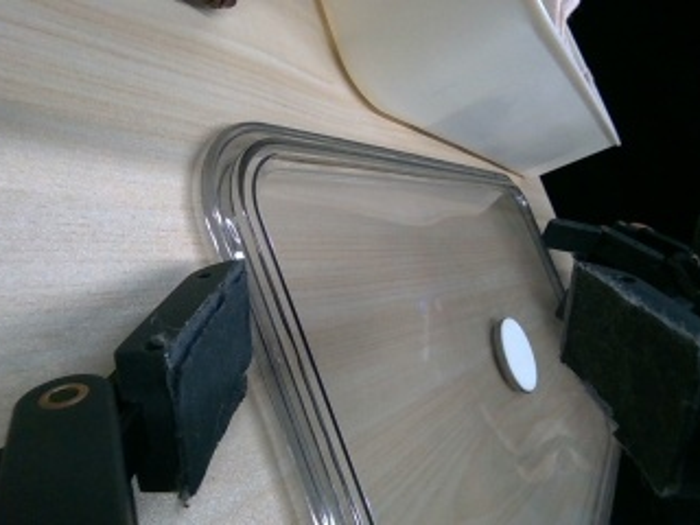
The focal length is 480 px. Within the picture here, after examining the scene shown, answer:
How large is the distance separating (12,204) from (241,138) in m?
0.06

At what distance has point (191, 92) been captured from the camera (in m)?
0.13

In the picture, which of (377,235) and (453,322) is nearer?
(377,235)

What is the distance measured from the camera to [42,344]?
7.9cm

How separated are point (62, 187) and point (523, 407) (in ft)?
0.68

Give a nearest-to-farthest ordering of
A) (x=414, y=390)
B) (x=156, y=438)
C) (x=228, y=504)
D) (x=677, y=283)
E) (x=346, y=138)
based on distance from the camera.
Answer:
(x=156, y=438)
(x=228, y=504)
(x=414, y=390)
(x=346, y=138)
(x=677, y=283)

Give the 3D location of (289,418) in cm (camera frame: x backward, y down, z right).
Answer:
(-11.3, 3.7, -1.4)

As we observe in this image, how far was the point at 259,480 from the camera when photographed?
10.1 centimetres

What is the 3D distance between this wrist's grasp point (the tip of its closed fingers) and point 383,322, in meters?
0.05

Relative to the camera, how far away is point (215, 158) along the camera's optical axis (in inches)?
4.92

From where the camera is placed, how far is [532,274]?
30.8 centimetres

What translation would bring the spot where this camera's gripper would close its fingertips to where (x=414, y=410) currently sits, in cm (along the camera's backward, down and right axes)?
(-4.0, 4.0, 0.8)

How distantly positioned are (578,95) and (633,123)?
97.9cm

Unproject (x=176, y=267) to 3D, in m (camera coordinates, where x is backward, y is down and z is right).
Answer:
(-0.105, 0.001, -0.038)

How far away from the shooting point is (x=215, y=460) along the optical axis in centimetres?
9.5

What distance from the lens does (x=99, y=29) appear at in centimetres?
11.1

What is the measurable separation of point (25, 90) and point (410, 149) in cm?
16.3

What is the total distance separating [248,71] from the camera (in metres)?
0.15

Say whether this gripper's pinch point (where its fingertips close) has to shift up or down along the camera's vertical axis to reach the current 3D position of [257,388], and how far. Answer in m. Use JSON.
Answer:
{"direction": "down", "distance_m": 0.021}

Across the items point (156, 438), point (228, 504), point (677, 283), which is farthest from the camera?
point (677, 283)

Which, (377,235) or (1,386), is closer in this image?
(1,386)

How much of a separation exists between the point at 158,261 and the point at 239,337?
0.097 ft

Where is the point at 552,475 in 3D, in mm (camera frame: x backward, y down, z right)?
(-219, 100, 95)

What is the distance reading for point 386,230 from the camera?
0.594 feet

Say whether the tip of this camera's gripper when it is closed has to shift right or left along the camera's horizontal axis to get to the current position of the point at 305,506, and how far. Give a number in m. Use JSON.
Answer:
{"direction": "left", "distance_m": 0.023}

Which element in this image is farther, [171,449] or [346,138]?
[346,138]
